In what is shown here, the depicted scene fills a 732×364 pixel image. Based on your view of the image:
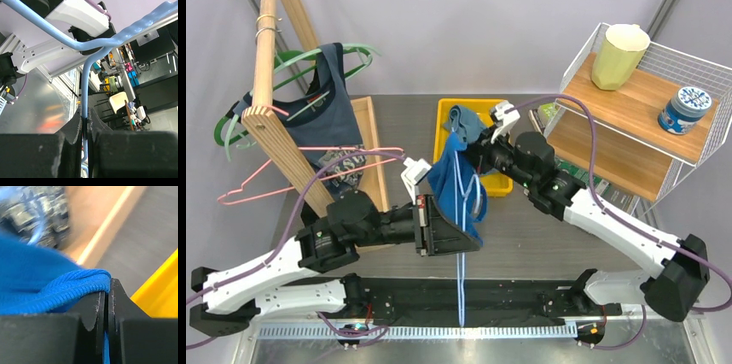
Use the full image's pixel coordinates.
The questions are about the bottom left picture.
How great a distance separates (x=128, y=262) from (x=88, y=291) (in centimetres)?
40.6

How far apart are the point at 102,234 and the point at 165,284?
184 millimetres

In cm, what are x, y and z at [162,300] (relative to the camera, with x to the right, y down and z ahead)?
(14.6, 5.0, 43.3)

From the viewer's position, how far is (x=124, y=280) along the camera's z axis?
0.491 metres

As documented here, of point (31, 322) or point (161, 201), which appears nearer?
point (31, 322)

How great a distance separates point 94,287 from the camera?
0.384 feet

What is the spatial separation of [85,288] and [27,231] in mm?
395

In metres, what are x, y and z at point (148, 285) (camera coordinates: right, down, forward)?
(0.108, 0.019, 0.398)

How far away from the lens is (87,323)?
3.03 inches

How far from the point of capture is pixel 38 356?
3.3 cm

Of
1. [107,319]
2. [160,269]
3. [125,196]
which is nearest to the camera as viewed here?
[107,319]

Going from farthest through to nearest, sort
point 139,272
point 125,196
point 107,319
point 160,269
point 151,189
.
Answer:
1. point 151,189
2. point 125,196
3. point 139,272
4. point 160,269
5. point 107,319

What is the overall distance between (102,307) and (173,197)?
0.546m

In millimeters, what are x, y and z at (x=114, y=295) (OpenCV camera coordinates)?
(13, 10, 110)

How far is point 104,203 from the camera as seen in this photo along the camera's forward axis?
0.625 meters

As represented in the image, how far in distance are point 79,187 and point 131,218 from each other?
237mm

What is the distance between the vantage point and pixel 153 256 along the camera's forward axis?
0.490 meters

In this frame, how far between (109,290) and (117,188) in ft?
1.915

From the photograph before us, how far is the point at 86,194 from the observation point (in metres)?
0.672

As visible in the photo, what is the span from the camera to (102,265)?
531 mm

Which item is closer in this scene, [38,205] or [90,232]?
[38,205]

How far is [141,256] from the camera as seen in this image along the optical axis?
1.647 feet

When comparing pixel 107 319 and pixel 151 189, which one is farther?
pixel 151 189
